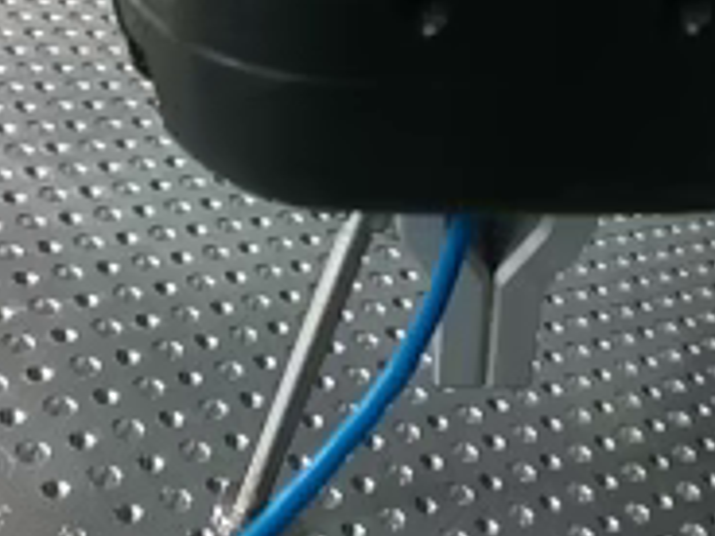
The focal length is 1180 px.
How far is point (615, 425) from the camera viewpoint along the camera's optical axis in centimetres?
41.4

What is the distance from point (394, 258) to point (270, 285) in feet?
0.208

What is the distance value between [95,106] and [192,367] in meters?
0.156

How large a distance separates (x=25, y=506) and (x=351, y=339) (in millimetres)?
135

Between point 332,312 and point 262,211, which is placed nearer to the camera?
point 332,312

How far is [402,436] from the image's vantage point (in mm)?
378

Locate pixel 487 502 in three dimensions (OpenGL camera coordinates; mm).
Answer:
(40, -72, -360)

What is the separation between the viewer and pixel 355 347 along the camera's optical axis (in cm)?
40.3

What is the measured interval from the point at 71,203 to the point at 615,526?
0.216m

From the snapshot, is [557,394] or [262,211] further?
[262,211]

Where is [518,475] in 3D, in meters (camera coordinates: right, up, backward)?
(0.052, -0.068, -0.380)

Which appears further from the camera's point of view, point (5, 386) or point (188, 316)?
point (188, 316)

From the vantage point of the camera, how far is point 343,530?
337mm

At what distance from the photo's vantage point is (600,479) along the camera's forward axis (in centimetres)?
39.0

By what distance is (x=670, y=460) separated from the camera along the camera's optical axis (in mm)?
407

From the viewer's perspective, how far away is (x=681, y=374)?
1.490 ft

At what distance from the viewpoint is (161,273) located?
401 millimetres
